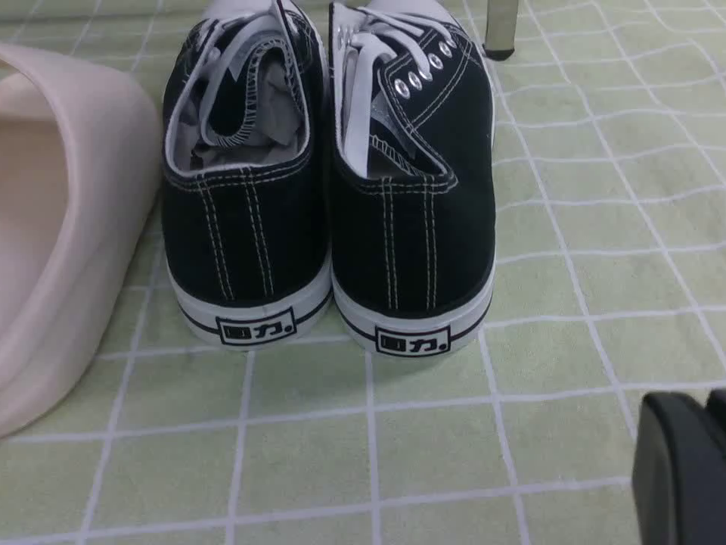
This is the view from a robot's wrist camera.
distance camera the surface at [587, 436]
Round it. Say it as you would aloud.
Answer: twenty-five centimetres
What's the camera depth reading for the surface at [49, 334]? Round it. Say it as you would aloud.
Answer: twenty-seven centimetres
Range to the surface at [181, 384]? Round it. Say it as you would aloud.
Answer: twenty-nine centimetres
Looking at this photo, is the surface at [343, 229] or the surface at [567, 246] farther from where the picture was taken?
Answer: the surface at [567, 246]
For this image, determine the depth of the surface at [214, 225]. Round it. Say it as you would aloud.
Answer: twenty-five centimetres
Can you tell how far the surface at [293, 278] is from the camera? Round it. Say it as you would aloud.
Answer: twenty-seven centimetres
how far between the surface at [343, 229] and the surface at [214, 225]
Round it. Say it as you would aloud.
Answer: five centimetres
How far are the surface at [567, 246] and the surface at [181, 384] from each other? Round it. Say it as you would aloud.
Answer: nineteen centimetres
